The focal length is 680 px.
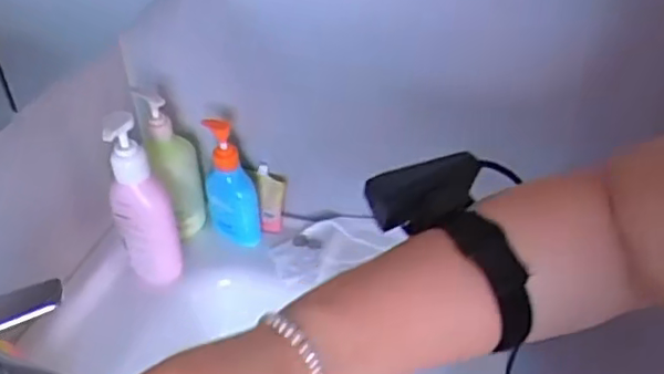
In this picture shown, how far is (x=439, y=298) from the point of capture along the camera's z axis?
37.2cm

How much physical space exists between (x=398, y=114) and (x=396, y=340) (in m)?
0.554

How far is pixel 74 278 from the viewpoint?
80.6 centimetres

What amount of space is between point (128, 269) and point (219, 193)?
0.489 feet

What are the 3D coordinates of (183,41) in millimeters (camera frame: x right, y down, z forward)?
(-173, -168, 793)

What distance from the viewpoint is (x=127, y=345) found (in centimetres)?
82.0

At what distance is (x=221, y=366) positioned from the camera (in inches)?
12.82

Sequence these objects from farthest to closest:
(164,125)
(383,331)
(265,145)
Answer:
(265,145)
(164,125)
(383,331)

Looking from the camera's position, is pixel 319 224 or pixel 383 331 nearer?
pixel 383 331

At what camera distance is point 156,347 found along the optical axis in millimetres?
834

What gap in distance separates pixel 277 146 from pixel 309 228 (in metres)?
0.115

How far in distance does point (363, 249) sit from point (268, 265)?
12.3cm

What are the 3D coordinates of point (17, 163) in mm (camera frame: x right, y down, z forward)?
(-340, -26, 729)

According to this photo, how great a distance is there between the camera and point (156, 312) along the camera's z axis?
841 millimetres

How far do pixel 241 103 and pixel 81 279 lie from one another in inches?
11.46

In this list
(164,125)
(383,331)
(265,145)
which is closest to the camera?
(383,331)

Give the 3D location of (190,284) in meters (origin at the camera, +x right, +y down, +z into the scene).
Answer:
(-0.180, 0.125, 0.860)

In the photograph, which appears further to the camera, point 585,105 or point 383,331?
point 585,105

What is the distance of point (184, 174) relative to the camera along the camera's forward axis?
0.848 meters

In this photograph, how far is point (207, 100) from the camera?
86.2cm

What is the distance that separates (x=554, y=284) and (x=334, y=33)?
487 mm

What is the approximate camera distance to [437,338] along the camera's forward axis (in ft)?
1.232

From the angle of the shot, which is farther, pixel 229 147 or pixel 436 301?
pixel 229 147
